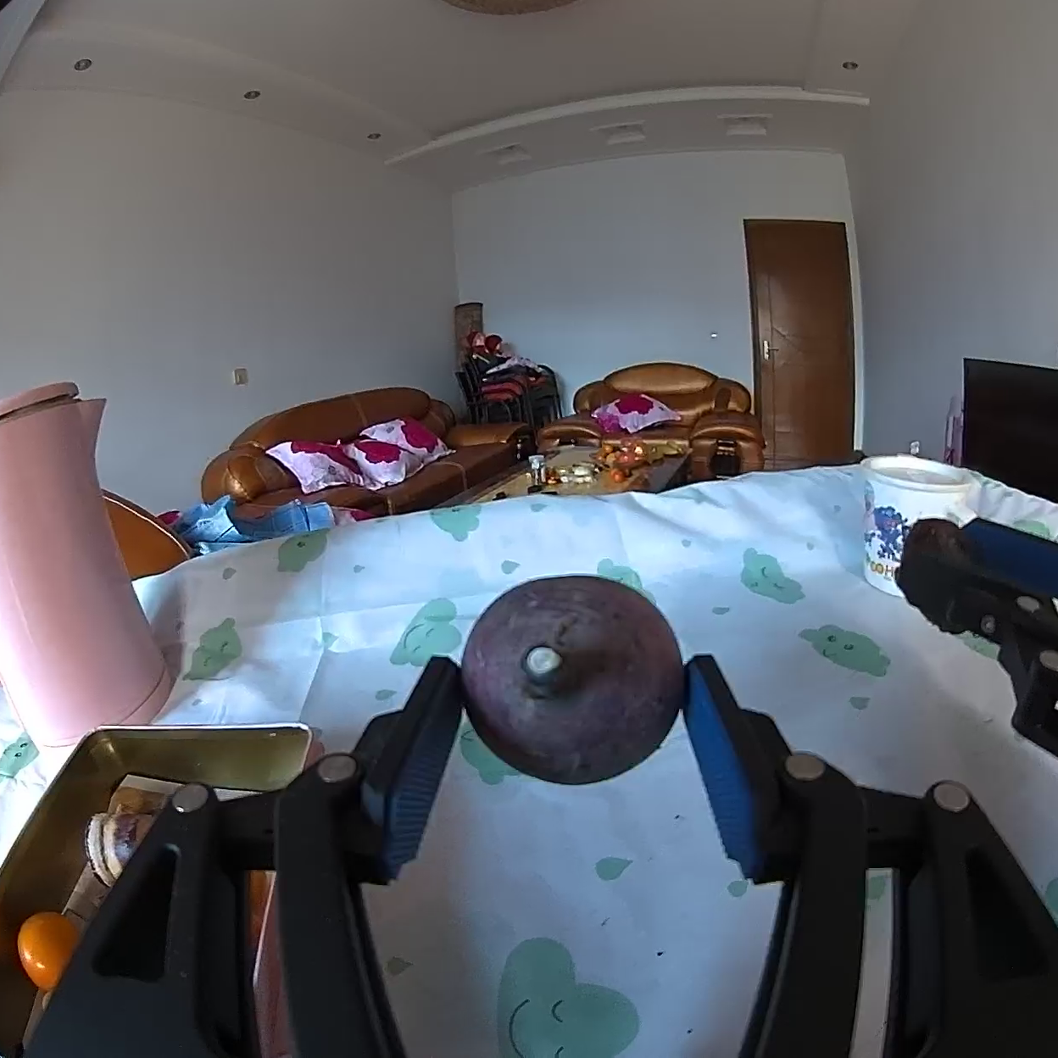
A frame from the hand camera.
To fit around the round purple-red fruit, the fingers should spread 4.7 cm.
In this photo, of the gold tin and the round purple-red fruit, the one closer to the camera is the round purple-red fruit.
